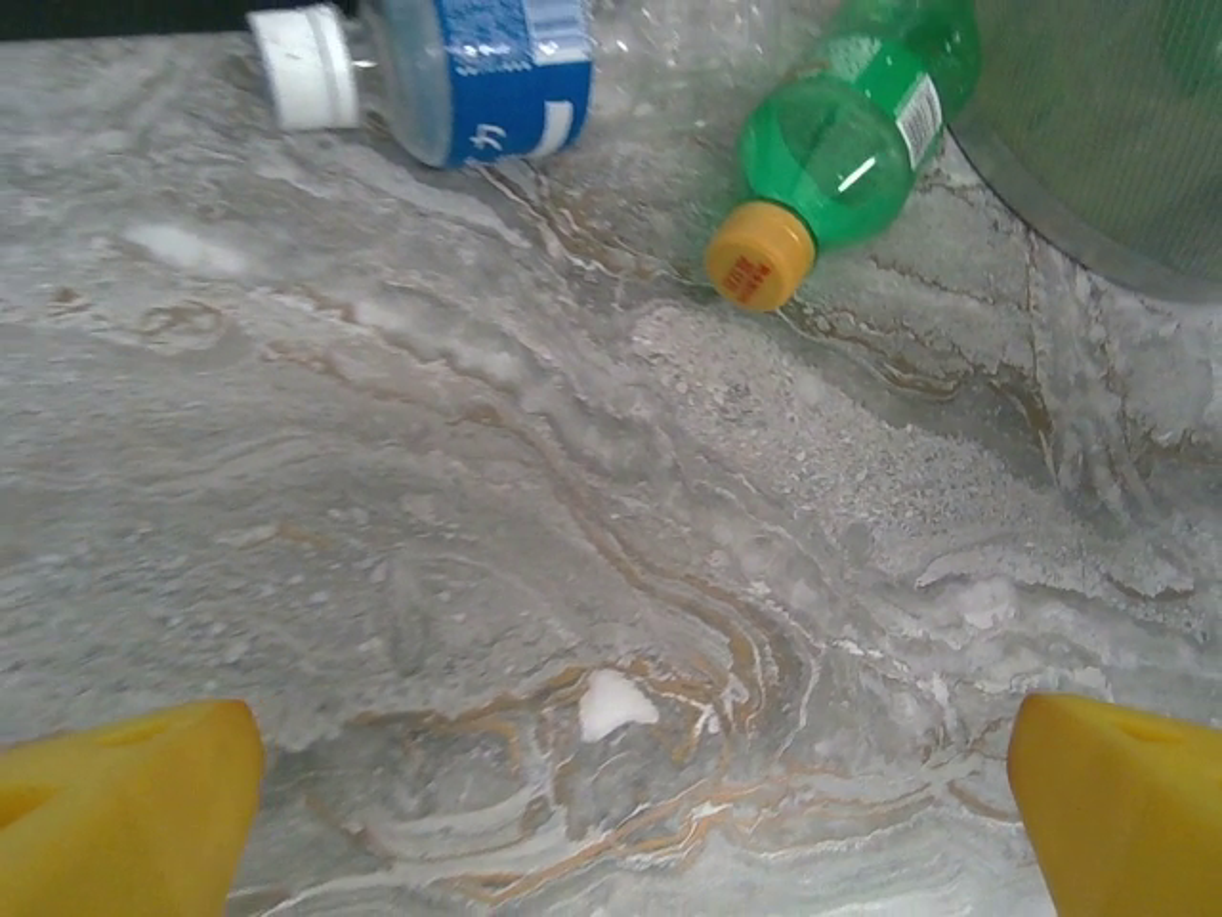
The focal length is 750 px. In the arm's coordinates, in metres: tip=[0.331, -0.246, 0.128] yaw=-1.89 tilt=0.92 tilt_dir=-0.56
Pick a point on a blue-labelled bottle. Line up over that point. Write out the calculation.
Blue-labelled bottle: pixel (459, 67)
Going straight down, the gripper lands at: (505, 774)
Error right in the image ≈ -0.032 m
Error up in the image ≈ 0.174 m
Image right, in the arm's axes = (cos(yaw), sin(yaw)) = (cos(-1.89), sin(-1.89)) = (-0.314, -0.949)
Image up, in the arm's axes = (-sin(yaw), cos(yaw)) = (0.949, -0.314)
Move = error right × image right + error up × image up = -0.032 × (-0.314, -0.949) + 0.174 × (0.949, -0.314) = (0.175, -0.024) m
Goal = tip + move = (0.331, -0.246) + (0.175, -0.024) = (0.506, -0.270) m
Length of the move = √(0.175² + (-0.024)²) = 0.177 m
Already lined up (within 0.02 m)? 0.177 ≥ 0.02, so no
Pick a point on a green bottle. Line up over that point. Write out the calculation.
Green bottle: pixel (841, 134)
Going straight down, the gripper lands at: (505, 774)
Error right in the image ≈ 0.083 m
Error up in the image ≈ 0.181 m
Image right, in the arm's axes = (cos(yaw), sin(yaw)) = (cos(-1.89), sin(-1.89)) = (-0.314, -0.949)
Image up, in the arm's axes = (-sin(yaw), cos(yaw)) = (0.949, -0.314)
Move = error right × image right + error up × image up = 0.083 × (-0.314, -0.949) + 0.181 × (0.949, -0.314) = (0.146, -0.136) m
Goal = tip + move = (0.331, -0.246) + (0.146, -0.136) = (0.477, -0.382) m
Length of the move = √(0.146² + (-0.136)²) = 0.200 m
Already lined up (within 0.02 m)? 0.200 ≥ 0.02, so no
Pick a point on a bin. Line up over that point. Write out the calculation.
Bin: pixel (1117, 153)
Going straight down, the gripper lands at: (505, 774)
Error right in the image ≈ 0.211 m
Error up in the image ≈ 0.217 m
Image right, in the arm's axes = (cos(yaw), sin(yaw)) = (cos(-1.89), sin(-1.89)) = (-0.314, -0.949)
Image up, in the arm's axes = (-sin(yaw), cos(yaw)) = (0.949, -0.314)
Move = error right × image right + error up × image up = 0.211 × (-0.314, -0.949) + 0.217 × (0.949, -0.314) = (0.140, -0.268) m
Goal = tip + move = (0.331, -0.246) + (0.140, -0.268) = (0.471, -0.514) m
Length of the move = √(0.140² + (-0.268)²) = 0.302 m
Already lined up (within 0.02 m)? 0.302 ≥ 0.02, so no
